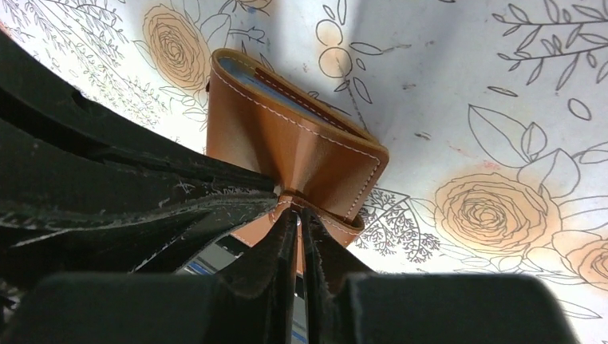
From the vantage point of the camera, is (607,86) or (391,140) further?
(391,140)

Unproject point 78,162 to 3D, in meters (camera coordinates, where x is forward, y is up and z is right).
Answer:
(0.076, 0.002, -0.051)

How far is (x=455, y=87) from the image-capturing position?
4.08 inches

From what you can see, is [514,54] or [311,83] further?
[311,83]

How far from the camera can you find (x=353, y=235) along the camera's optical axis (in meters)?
0.150

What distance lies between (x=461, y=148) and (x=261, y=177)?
7.4 centimetres

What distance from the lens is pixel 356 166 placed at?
0.124 m

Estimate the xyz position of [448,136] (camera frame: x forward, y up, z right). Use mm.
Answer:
(114, 12, 48)

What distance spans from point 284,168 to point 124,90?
0.405ft

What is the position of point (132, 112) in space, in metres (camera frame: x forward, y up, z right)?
(0.208, 0.036, -0.105)

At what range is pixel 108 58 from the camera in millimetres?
186

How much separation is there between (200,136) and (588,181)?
0.166 metres

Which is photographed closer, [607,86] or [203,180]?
[607,86]

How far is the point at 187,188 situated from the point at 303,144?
0.043 m

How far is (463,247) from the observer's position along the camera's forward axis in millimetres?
139

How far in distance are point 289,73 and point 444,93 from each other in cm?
5.7

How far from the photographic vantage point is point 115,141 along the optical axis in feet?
0.301

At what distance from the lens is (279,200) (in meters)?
0.146

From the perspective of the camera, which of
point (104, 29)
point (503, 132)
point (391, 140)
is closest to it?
point (503, 132)

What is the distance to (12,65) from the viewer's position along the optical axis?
0.073 m

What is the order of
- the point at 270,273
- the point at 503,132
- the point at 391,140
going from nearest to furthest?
1. the point at 270,273
2. the point at 503,132
3. the point at 391,140

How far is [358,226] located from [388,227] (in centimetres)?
1.4

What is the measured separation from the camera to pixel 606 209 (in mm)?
103
